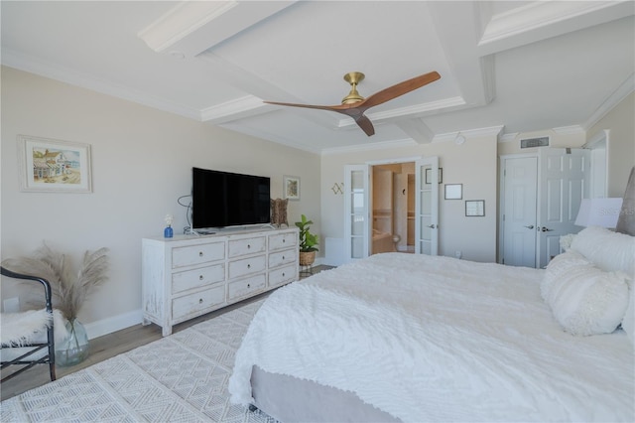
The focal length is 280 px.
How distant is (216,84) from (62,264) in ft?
6.97

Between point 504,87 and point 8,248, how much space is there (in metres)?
4.62

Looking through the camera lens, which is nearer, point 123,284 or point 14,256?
point 14,256

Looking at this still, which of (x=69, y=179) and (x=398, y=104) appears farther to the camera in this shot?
(x=398, y=104)

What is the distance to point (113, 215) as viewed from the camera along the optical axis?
2.84m

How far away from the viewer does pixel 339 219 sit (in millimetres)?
5715

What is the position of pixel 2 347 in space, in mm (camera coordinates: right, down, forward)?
(-1943, 836, 1727)

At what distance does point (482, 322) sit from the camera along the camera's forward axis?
1346 millimetres

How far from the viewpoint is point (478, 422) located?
955mm

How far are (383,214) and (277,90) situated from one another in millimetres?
4725

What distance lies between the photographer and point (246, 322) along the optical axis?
299cm

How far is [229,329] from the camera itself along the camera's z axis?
283cm

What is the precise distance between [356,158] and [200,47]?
391 centimetres

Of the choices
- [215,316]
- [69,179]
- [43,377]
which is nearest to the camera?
[43,377]

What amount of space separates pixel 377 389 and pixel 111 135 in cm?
321

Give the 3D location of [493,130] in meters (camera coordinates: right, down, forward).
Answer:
(2.60, -1.19, 4.13)

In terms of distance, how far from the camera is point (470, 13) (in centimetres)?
157

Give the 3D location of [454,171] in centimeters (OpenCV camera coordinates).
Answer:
(223, -65, 455)

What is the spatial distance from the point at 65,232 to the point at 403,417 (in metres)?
3.05

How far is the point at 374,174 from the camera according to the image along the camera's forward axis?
5973 mm

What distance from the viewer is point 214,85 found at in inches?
109

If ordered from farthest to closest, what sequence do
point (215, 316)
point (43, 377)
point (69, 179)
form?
point (215, 316) > point (69, 179) > point (43, 377)

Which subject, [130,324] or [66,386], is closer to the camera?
[66,386]
